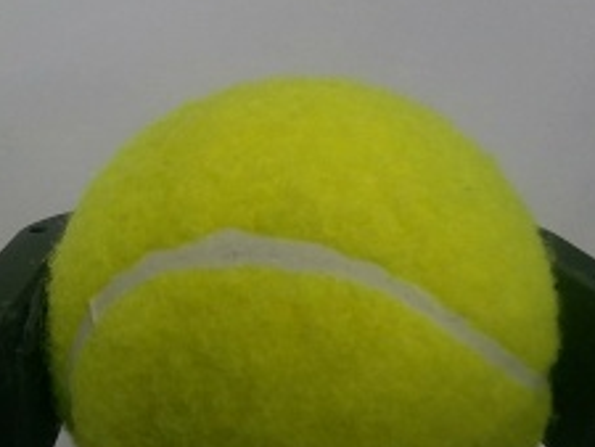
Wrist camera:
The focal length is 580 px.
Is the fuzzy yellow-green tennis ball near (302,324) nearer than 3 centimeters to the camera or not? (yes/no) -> No
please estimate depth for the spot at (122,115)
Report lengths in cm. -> 18.9
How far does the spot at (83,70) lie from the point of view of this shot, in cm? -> 19.0
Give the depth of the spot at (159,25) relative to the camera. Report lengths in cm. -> 20.8
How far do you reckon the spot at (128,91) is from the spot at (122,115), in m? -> 0.010
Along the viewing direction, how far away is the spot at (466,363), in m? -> 0.052
